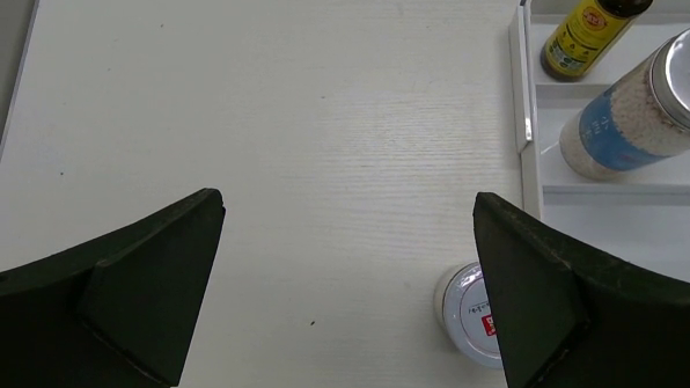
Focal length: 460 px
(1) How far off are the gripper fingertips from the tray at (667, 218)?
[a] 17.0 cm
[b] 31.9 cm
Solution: b
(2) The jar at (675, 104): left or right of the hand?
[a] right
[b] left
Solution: a
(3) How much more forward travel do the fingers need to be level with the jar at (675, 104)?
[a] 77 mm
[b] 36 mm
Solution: a
